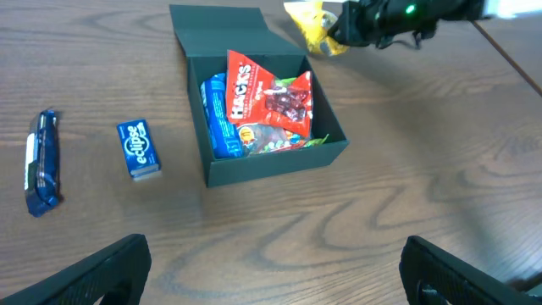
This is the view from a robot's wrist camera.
<question>Would pushing the blue Eclipse gum pack at (134, 134) to the right, as seen from the camera, move it toward the blue packet at (223, 130)?</question>
<answer>Yes</answer>
<question>If the arm slides the blue Eclipse gum pack at (134, 134) to the right in the image, does that move it away from or toward the blue packet at (223, 130)?</question>
<answer>Toward</answer>
